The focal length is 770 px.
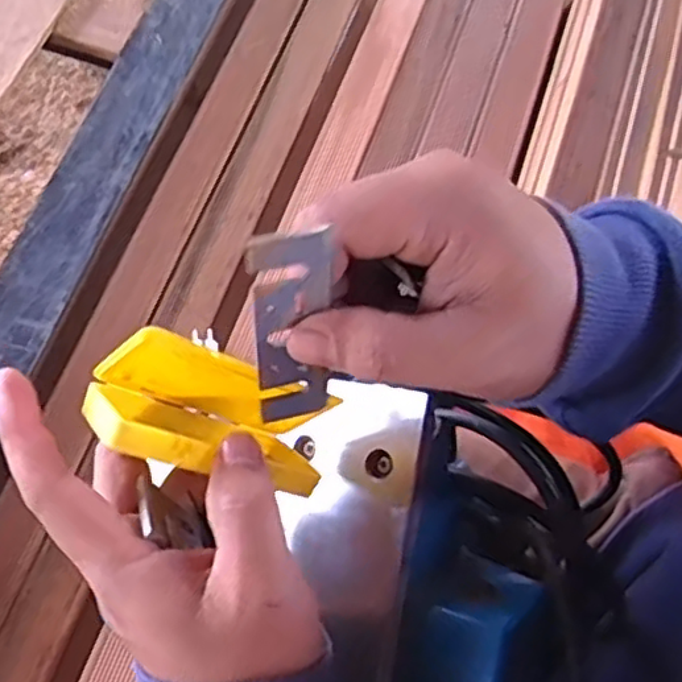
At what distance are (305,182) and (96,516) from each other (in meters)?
0.903

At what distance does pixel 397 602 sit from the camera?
31.5cm

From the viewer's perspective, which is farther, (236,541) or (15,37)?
(15,37)

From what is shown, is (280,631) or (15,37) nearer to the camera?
(280,631)

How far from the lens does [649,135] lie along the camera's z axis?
33.42 inches

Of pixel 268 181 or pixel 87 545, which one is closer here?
pixel 87 545

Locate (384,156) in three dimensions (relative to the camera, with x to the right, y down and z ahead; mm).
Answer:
(62, -267, 1145)

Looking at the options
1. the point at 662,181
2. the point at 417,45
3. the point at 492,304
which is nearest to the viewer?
the point at 492,304

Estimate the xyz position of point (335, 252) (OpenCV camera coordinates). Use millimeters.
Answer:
(-2, -27, 244)

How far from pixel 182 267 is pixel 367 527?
75.7 centimetres

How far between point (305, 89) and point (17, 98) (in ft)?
4.579

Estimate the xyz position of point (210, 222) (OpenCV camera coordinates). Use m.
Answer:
(-0.180, -0.162, 1.058)

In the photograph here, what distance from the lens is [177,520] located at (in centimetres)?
28.1

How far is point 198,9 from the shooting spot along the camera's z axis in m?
1.167

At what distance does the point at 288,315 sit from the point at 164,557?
9.1 cm

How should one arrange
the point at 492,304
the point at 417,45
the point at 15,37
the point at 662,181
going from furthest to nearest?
the point at 417,45
the point at 15,37
the point at 662,181
the point at 492,304

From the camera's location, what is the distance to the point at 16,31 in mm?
1073

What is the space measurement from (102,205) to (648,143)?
64.6cm

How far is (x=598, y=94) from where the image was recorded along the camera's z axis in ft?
3.340

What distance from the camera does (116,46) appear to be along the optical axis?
111.8 cm

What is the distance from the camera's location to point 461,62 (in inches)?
47.86

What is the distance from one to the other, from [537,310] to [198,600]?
14.3 cm

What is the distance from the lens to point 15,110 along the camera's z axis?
217.9 centimetres
